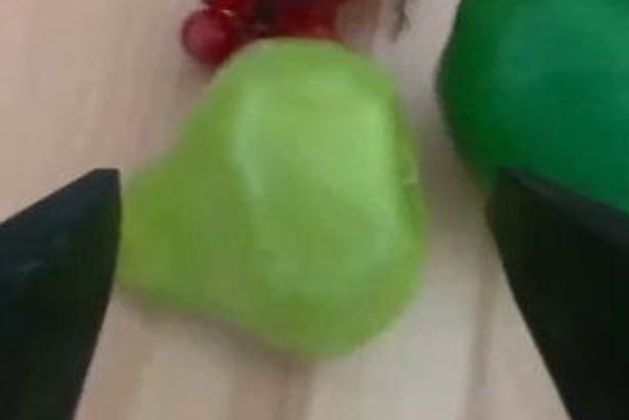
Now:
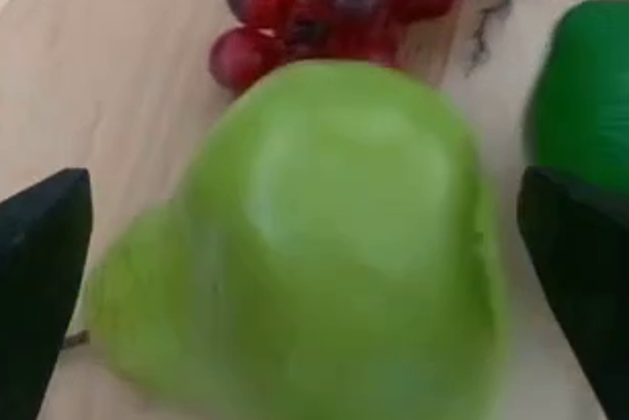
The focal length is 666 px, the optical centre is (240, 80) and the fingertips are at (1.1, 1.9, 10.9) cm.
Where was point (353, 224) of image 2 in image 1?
[317, 169]
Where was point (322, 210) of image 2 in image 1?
[293, 160]
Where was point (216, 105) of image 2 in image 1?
[190, 77]
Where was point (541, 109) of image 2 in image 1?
[447, 72]
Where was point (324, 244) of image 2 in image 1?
[296, 188]
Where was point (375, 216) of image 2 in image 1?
[332, 162]
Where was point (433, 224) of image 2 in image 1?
[374, 164]
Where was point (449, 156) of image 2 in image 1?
[384, 116]
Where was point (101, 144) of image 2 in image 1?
[91, 113]
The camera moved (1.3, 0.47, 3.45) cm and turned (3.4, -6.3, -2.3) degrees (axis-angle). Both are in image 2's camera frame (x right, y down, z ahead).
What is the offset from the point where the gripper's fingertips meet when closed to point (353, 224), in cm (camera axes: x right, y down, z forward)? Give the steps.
Match in image 1: (317, 169)
Lens distortion: small
Without the rotation = (317, 169) rotated by (-3.4, 6.3, 2.3) degrees = (389, 216)
Shift in x = 389 − 353 = 36 px
Pixels from centre = 389 − 240 = 149 px
Depth = (focal length × move right − pixels from centre × move ahead) / shift = (666 × 1.3 − 149 × 3.45) / 36 = (865.8 − 514.05) / 36 = 351.75 / 36 = 9.8 cm
Right of the camera = (x − centre x) × depth / focal length = (353 − 240) × 9.8 / 666 = 1.7 cm
Down from the camera = (y − centre y) × depth / focal length = (224 − 80) × 9.8 / 666 = 2.1 cm
From the fingertips = (right, down, depth) − fingertips = (1.7, 2.1, 9.8) − (1.1, 1.9, 10.9) = (0.6, 0.2, -1.1) cm
Would the fingertips close on that exact spot? yes
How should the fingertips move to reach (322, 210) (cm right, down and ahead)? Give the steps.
Match in image 1: (293, 160)
Lens distortion: small
Without the rotation = (293, 160) rotated by (-3.4, 6.3, 2.3) degrees = (364, 206)
Shift in x = 364 − 322 = 42 px
Pixels from centre = 364 − 240 = 124 px
Depth = (focal length × move right − pixels from centre × move ahead) / shift = (666 × 1.3 − 124 × 3.45) / 42 = (865.8 − 427.8) / 42 = 438 / 42 = 10.4 cm
Right of the camera = (x − centre x) × depth / focal length = (322 − 240) × 10.4 / 666 = 1.3 cm
Down from the camera = (y − centre y) × depth / focal length = (210 − 80) × 10.4 / 666 = 2.0 cm
From the fingertips = (right, down, depth) − fingertips = (1.3, 2.0, 10.4) − (1.1, 1.9, 10.9) = (0.2, 0.1, -0.5) cm
Would the fingertips close on that exact spot? yes
